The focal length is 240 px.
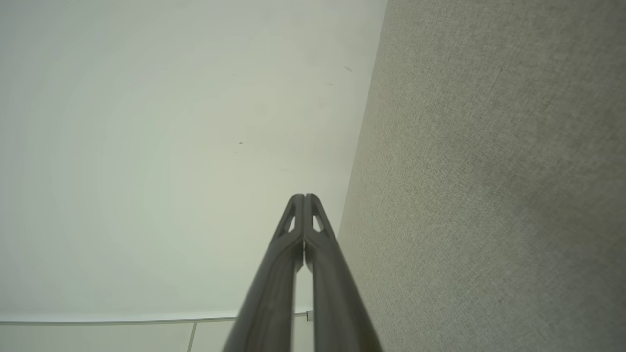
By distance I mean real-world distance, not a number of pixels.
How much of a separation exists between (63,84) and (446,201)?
66.5cm

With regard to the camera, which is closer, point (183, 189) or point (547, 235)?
point (547, 235)

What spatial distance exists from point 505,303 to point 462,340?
0.054m

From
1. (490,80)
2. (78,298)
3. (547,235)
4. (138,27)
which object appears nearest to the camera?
(547,235)

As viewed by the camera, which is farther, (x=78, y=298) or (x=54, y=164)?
(x=78, y=298)

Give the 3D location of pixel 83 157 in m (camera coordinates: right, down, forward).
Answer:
(-0.509, -0.040, 0.518)

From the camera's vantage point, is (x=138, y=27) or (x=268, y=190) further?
(x=268, y=190)

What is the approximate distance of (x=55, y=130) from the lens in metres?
0.480

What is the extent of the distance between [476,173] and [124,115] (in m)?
0.601

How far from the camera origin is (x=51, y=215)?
585 millimetres

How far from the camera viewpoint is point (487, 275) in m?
0.143

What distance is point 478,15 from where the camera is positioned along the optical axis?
14.7 cm

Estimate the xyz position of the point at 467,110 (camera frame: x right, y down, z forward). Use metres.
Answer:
(0.103, -0.043, 0.157)

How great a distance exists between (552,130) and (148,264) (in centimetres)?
90.1

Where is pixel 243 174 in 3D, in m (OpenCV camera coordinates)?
(-0.167, -0.002, 0.587)

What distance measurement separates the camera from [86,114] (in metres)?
0.472

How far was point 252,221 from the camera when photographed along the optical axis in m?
0.667

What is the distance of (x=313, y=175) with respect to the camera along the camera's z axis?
60.7 centimetres

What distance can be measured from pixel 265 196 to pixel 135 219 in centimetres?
34.6

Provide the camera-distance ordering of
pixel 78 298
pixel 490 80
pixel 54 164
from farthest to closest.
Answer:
pixel 78 298, pixel 54 164, pixel 490 80

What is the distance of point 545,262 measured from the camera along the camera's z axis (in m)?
0.111

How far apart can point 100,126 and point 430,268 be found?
638mm

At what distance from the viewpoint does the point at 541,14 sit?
10.9cm
